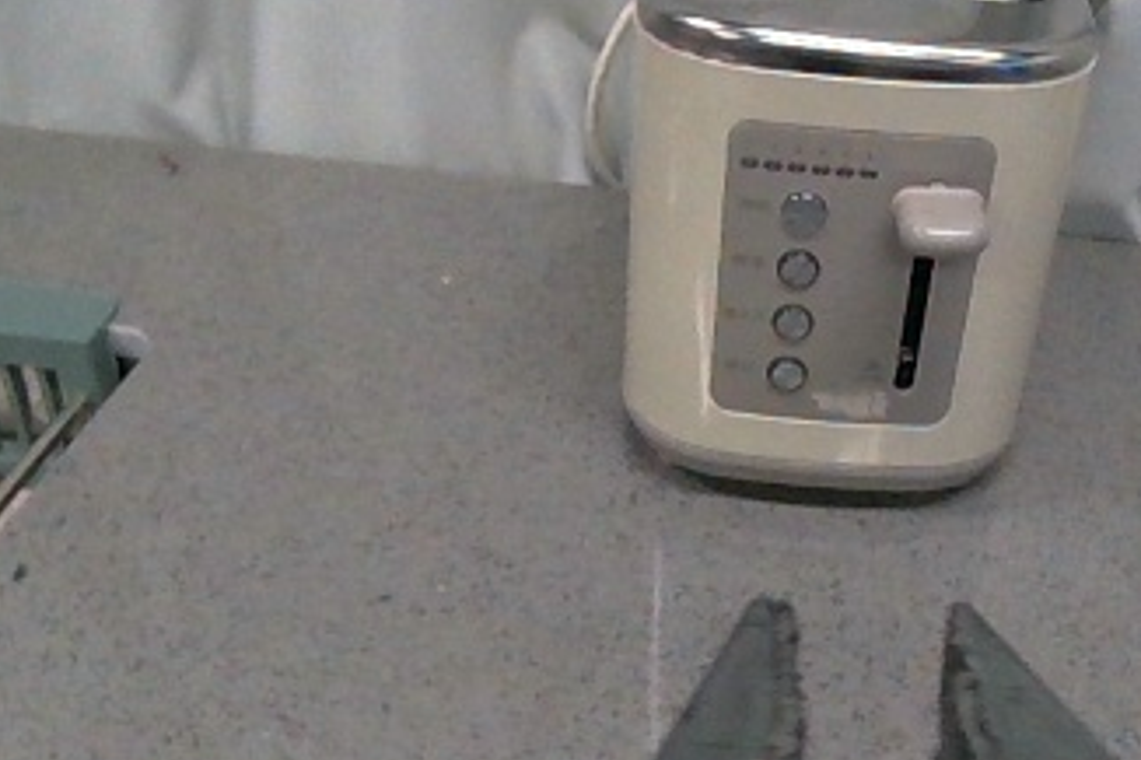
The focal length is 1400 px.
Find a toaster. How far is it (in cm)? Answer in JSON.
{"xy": [806, 271], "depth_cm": 45.8}
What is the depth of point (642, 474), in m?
0.53
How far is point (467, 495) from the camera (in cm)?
51.7
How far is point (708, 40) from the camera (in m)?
0.42
